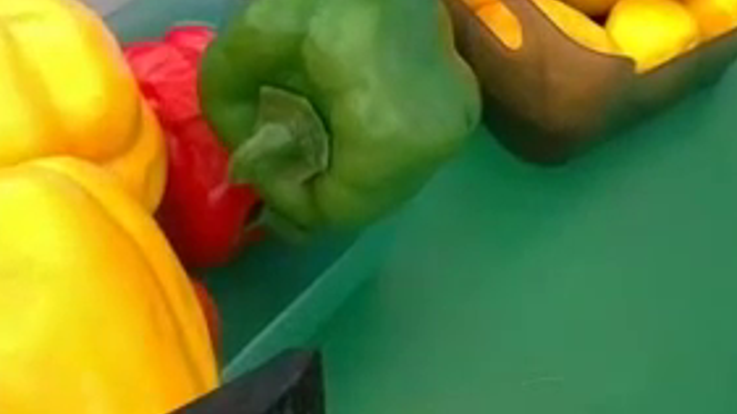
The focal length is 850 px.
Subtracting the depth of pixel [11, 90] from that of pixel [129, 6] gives ten centimetres.
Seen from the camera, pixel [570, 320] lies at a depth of thirty-five centimetres.
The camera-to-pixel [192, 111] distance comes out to twenty-eight centimetres.
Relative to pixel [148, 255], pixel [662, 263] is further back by eighteen centimetres.
